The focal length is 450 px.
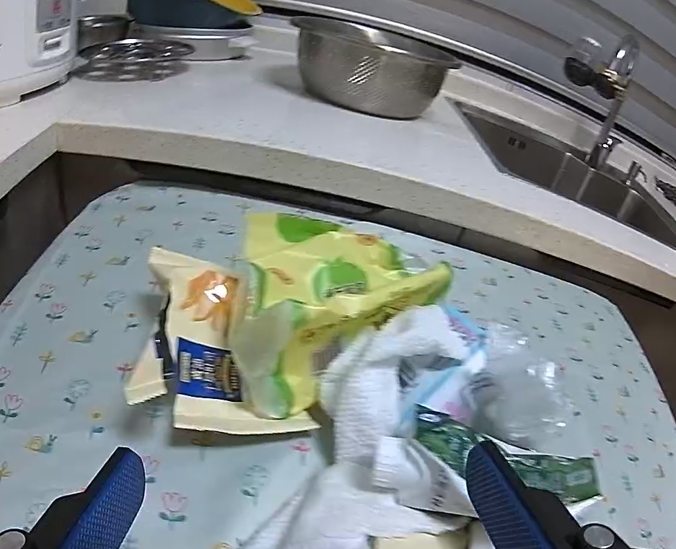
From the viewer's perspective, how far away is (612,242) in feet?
1.733

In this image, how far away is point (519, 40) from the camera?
90.9 centimetres

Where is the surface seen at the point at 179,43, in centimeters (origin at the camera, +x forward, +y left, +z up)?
(66.9, 26.6, 41.3)

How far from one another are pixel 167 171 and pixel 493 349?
395mm

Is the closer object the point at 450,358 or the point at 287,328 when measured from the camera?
the point at 287,328

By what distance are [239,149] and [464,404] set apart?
0.341 metres

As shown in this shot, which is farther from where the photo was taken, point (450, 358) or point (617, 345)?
point (617, 345)

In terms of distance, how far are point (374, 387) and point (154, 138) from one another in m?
0.365

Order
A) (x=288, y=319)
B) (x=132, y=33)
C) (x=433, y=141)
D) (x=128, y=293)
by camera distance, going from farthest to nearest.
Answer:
(x=132, y=33) > (x=433, y=141) > (x=128, y=293) > (x=288, y=319)

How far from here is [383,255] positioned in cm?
34.4

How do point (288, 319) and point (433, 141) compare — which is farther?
point (433, 141)

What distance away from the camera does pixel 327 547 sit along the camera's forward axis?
7.18 inches

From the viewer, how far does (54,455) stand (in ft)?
0.712

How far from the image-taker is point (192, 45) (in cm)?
68.9

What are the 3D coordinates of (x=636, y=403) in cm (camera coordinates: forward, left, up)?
(38.1, -32.3, -12.6)

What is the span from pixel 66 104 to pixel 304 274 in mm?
433

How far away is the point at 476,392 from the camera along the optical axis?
0.900 ft

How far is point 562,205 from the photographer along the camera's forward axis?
0.564m

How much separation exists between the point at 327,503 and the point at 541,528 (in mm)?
164

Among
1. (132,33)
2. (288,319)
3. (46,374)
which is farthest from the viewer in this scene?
(132,33)

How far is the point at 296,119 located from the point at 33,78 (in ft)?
1.202

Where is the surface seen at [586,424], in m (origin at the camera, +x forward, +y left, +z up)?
(0.341, -0.229, -0.128)

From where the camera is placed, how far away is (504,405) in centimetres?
24.9
